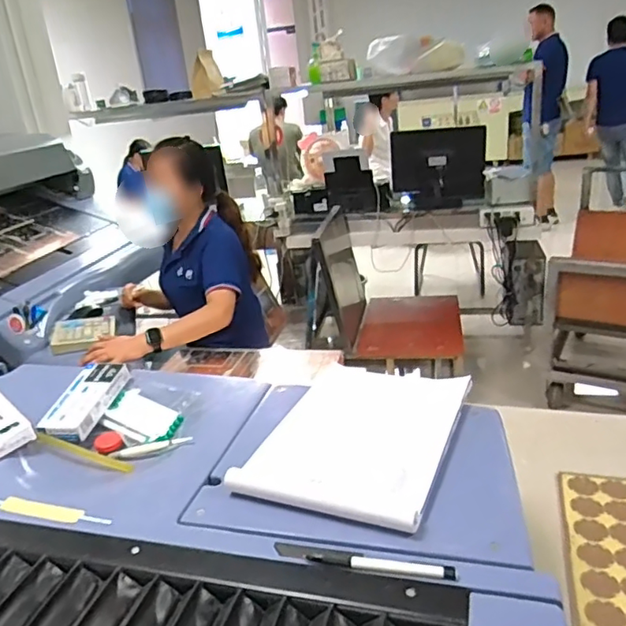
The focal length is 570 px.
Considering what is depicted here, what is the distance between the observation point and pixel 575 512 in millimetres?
858

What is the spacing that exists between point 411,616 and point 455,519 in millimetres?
118

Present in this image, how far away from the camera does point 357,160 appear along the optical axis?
8.309 ft

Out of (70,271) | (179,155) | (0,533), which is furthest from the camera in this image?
(70,271)

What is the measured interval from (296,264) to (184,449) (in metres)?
2.169

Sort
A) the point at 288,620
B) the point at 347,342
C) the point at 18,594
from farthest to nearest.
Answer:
the point at 347,342
the point at 18,594
the point at 288,620

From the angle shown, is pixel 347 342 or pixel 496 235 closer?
pixel 347 342

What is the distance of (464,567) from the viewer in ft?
1.690

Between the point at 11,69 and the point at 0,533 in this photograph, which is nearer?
the point at 0,533

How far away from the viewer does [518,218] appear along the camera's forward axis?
2455 mm

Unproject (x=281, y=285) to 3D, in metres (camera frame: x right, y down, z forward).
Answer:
(-0.161, -0.141, 2.883)

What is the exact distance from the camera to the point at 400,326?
91.50 inches

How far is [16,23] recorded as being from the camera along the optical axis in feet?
7.836

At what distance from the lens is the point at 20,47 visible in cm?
241.7

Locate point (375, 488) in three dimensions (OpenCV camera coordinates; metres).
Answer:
(0.067, 0.188, 0.613)

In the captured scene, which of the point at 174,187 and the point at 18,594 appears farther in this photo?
the point at 174,187

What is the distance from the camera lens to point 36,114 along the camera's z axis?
2.493m

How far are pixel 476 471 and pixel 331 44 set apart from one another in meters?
2.320

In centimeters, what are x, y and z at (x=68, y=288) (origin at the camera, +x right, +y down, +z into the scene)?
(-76.8, -7.8, 179.5)

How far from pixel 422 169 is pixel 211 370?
1.634 metres

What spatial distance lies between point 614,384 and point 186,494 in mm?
1960

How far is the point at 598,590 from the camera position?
0.731 metres

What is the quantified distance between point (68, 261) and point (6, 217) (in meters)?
0.332
